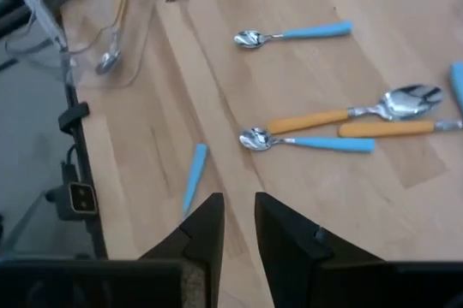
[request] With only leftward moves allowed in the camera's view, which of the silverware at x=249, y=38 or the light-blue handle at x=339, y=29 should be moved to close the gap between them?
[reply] the light-blue handle
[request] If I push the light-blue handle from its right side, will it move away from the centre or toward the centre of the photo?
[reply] toward the centre
